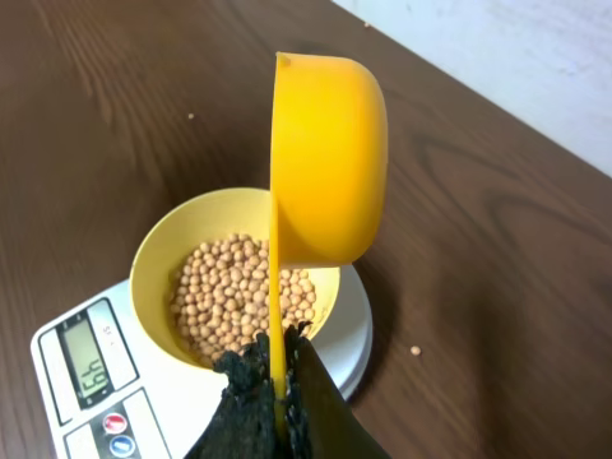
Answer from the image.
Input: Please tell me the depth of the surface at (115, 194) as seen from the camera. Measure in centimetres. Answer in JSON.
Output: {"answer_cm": 36.8}
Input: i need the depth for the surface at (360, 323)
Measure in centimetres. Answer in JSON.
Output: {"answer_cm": 26.5}
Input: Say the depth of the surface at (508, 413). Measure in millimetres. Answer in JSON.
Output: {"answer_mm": 274}
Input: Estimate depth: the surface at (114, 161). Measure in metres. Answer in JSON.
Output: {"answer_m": 0.391}
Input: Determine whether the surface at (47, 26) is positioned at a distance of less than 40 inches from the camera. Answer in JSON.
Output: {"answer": true}
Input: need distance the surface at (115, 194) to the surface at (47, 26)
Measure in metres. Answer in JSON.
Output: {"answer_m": 0.351}
